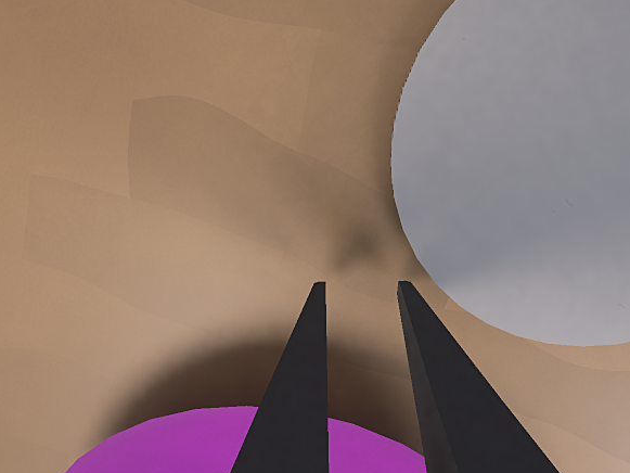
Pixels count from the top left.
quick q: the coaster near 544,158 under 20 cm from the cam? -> Yes.
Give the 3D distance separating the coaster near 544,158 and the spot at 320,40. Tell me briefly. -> The coaster near 544,158 and the spot at 320,40 sit about 6.1 cm from each other.
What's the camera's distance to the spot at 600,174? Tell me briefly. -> Relative to the camera, the spot at 600,174 sits at a depth of 10.4 cm.
